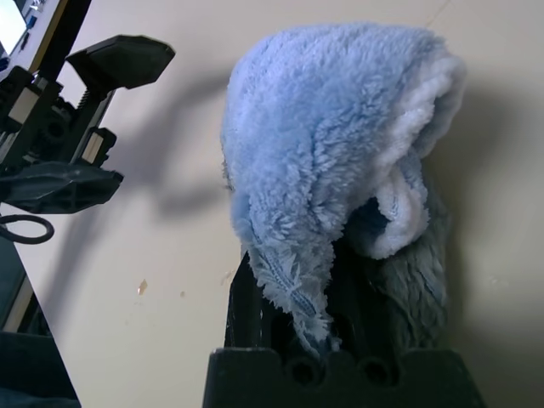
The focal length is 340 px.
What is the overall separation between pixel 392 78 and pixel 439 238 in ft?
0.171

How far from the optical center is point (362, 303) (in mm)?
84

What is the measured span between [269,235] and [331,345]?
0.029m

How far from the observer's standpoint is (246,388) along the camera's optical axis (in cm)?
5.8

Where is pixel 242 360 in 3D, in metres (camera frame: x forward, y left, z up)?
(0.062, 0.005, -0.029)

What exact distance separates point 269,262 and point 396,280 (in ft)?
0.136

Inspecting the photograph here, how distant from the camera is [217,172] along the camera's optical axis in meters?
0.212

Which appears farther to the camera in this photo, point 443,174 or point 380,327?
point 443,174

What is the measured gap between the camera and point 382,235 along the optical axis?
0.094m

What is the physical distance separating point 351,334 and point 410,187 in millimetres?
43

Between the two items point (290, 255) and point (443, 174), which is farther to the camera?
point (443, 174)

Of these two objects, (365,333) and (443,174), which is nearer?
(365,333)

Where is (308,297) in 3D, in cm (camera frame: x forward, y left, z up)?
(8.0, -1.0, -2.3)

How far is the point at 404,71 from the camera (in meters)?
0.081

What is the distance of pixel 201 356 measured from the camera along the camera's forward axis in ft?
0.574

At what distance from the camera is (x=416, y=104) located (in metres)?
0.082

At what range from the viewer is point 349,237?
9.9 cm

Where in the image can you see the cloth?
(331, 144)
